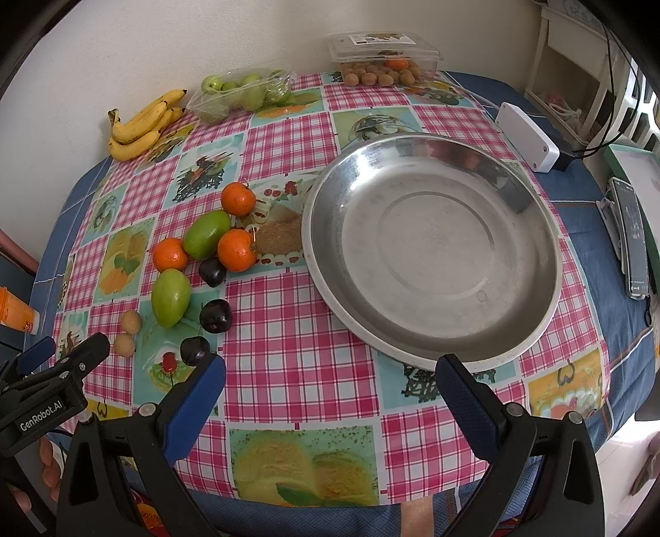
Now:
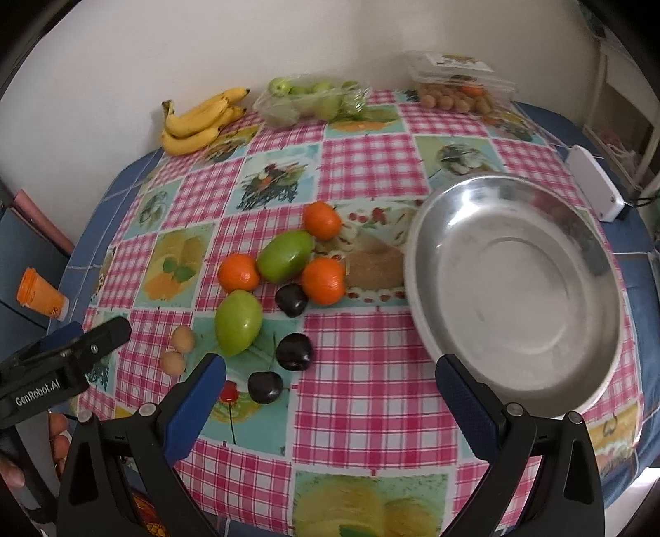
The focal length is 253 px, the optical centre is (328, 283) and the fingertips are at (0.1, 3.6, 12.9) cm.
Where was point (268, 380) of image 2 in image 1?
[196, 343]
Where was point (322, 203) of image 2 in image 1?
[236, 183]
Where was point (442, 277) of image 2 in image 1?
[346, 236]
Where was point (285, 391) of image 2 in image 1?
[211, 353]
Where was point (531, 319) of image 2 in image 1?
[450, 268]
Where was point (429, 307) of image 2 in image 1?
[331, 264]
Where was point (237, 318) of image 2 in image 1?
[167, 293]
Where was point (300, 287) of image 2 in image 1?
[217, 259]
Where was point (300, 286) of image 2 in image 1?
[217, 257]
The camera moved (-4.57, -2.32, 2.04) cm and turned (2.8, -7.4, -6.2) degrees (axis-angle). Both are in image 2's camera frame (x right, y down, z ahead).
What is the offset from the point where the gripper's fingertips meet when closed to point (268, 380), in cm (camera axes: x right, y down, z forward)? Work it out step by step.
In image 1: (196, 343)
Lens distortion: too large to triangulate
Depth by eye ≈ 17.1 cm
Right of the camera ≈ -4.3 cm
Down from the camera ≈ 7.0 cm
From the fingertips = (right, down, depth) − fingertips = (-4.3, 7.0, 17.1) − (0.1, 3.6, 12.9) = (-4.4, 3.4, 4.2) cm
Between the fingers? no
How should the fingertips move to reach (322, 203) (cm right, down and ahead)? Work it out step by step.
In image 1: (236, 183)
Lens distortion: too large to triangulate
Depth by eye ≈ 21.6 cm
Right of the camera ≈ -0.6 cm
Down from the camera ≈ -7.2 cm
From the fingertips = (right, down, depth) − fingertips = (-0.6, -7.2, 21.6) − (0.1, 3.6, 12.9) = (-0.7, -10.8, 8.7) cm
Between the fingers? no
